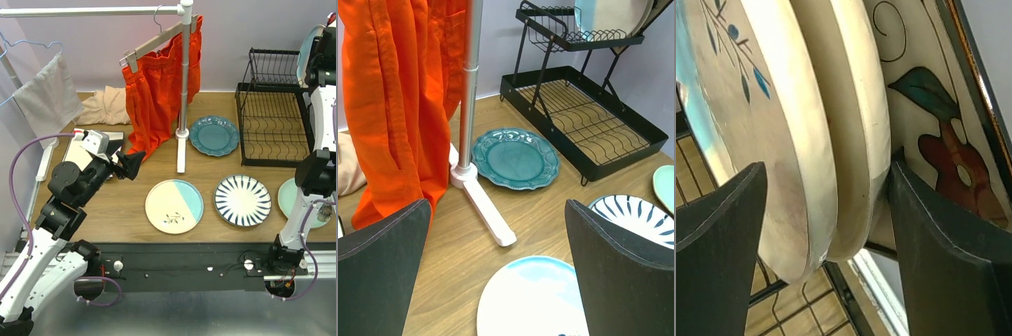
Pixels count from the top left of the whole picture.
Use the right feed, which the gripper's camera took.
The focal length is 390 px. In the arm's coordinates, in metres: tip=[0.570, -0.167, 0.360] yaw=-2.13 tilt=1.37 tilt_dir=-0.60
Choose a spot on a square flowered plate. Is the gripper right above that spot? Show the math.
Square flowered plate: at (939, 107)
Where the gripper would land: (825, 170)
Gap right in the picture ≈ 0.030 m
Gap up in the picture ≈ 0.011 m
Picture right, in the arm's axes = (cos(yaw), sin(yaw)) = (cos(-2.13), sin(-2.13)) = (-0.531, -0.848)
Picture up, in the arm's axes = (-sin(yaw), cos(yaw)) = (0.848, -0.531)
Move = gap right × picture right + gap up × picture up = 0.030 × (-0.531, -0.848) + 0.011 × (0.848, -0.531) = (-0.007, -0.031) m
Target = tip + move = (0.570, -0.167) + (-0.007, -0.031) = (0.563, -0.198) m
Distance to move = √((-0.007)² + (-0.031)²) = 0.032 m
Lined up (within 0.02 m)? 0.032 ≥ 0.02, so no
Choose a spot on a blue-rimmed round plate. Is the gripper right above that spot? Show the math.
Blue-rimmed round plate: at (729, 77)
Where the gripper would land: (825, 170)
Gap right in the picture ≈ -0.042 m
Gap up in the picture ≈ 0.048 m
Picture right, in the arm's axes = (cos(yaw), sin(yaw)) = (cos(-2.13), sin(-2.13)) = (-0.531, -0.848)
Picture up, in the arm's axes = (-sin(yaw), cos(yaw)) = (0.848, -0.531)
Move = gap right × picture right + gap up × picture up = -0.042 × (-0.531, -0.848) + 0.048 × (0.848, -0.531) = (0.063, 0.010) m
Target = tip + move = (0.570, -0.167) + (0.063, 0.010) = (0.633, -0.157) m
Distance to move = √(0.063² + 0.010²) = 0.064 m
Lined up (within 0.02 m)? 0.064 ≥ 0.02, so no
